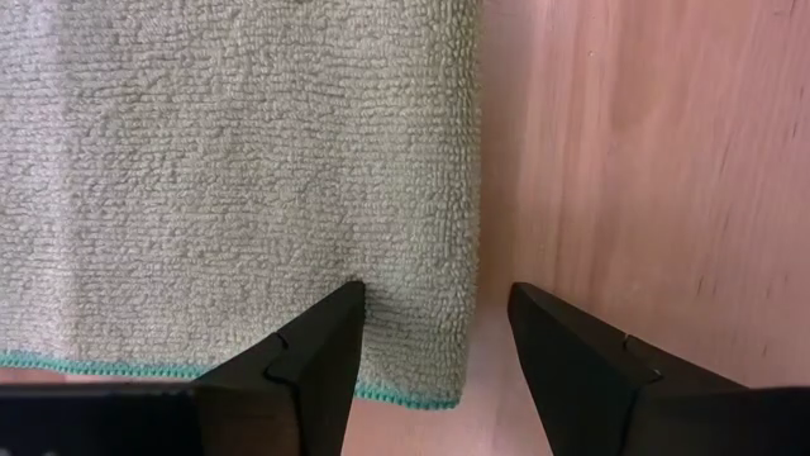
I need to move sideways to line up with the towel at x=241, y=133, and the move is 5.2 centimeters left.
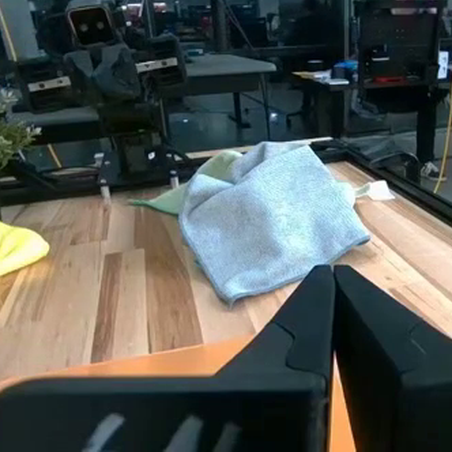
I need to move sideways to line up with the grey towel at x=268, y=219, and the move is 3.5 centimeters left.
